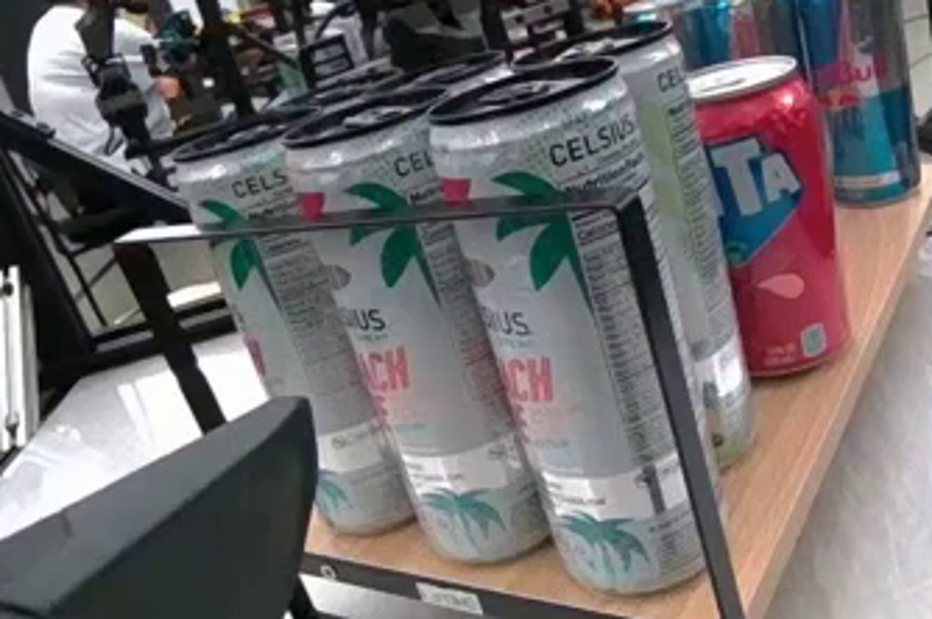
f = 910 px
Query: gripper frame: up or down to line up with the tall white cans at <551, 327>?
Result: down
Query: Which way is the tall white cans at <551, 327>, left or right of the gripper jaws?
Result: left
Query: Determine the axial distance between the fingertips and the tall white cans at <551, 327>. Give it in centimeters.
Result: 12.8
